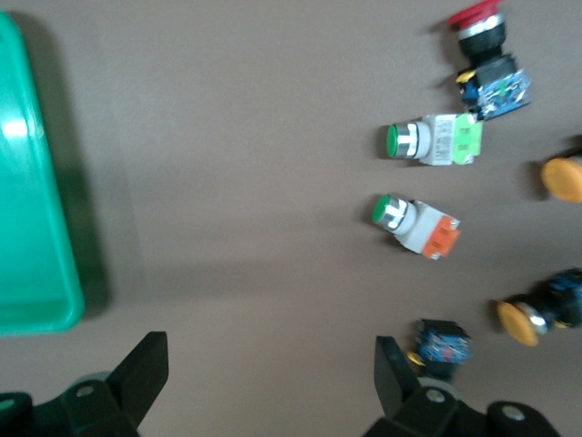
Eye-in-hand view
Should the jaws be shifted right to match up with the green tray at <41, 296>? Yes or no? -> no
Ignoring left-right and up-down, how far ahead of the fingers along the gripper's axis is the green tray at <41, 296>? I need it in millimeters. Just the number. -> 149
